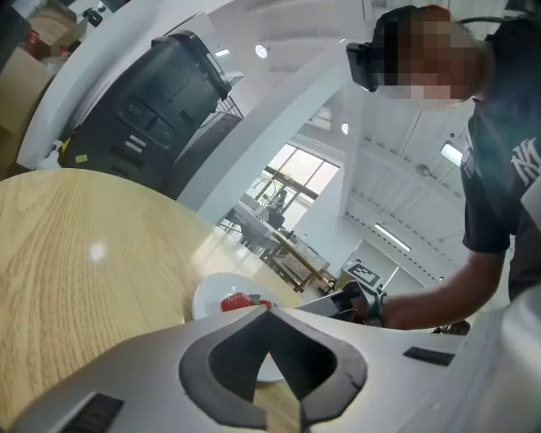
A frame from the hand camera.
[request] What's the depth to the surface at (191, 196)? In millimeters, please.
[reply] 764
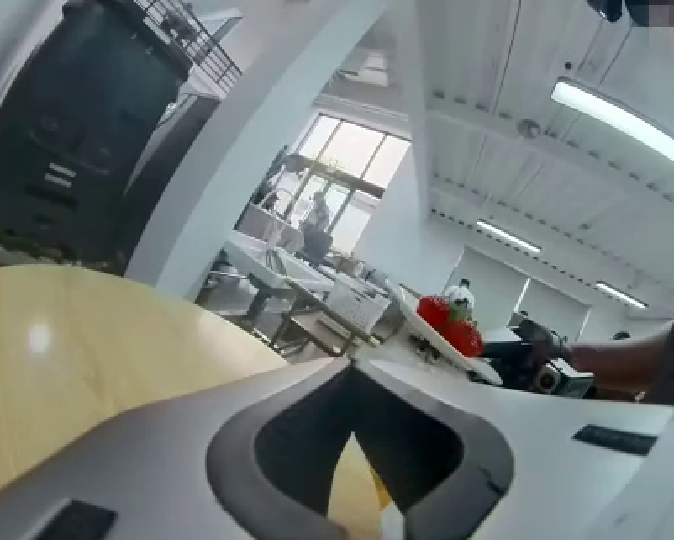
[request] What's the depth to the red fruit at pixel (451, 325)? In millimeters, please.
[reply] 208
